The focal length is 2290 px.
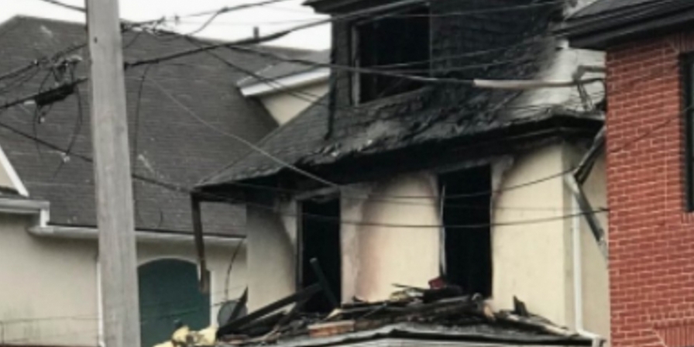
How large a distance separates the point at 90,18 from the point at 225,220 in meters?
19.0

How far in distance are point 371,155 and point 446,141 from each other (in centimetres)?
125

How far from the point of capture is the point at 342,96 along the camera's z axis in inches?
1135

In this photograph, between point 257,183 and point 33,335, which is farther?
point 33,335

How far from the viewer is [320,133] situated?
28826 millimetres

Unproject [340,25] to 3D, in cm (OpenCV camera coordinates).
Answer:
(-8, -188, 2920)

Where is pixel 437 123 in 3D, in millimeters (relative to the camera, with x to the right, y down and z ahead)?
(1052, -583, 26725)

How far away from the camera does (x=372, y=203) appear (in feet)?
91.2

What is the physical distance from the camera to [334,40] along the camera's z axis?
29.3m

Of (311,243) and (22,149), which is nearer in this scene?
(311,243)

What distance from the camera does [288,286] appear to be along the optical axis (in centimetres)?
2920

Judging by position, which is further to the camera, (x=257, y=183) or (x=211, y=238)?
(x=211, y=238)

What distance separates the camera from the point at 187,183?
126ft

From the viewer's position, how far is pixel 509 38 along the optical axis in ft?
91.0

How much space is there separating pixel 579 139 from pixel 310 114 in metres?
5.53

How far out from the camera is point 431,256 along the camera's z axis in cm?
2693

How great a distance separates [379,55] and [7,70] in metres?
11.1

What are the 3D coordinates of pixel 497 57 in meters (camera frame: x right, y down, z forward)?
(1.80, -1.39, 27.42)

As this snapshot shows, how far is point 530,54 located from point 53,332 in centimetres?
1241

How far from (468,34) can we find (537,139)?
2.58 m

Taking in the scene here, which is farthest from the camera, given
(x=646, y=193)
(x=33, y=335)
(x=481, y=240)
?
(x=33, y=335)

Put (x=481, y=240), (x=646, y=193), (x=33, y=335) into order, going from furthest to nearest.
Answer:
(x=33, y=335) > (x=481, y=240) > (x=646, y=193)

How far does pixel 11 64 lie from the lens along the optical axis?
127ft
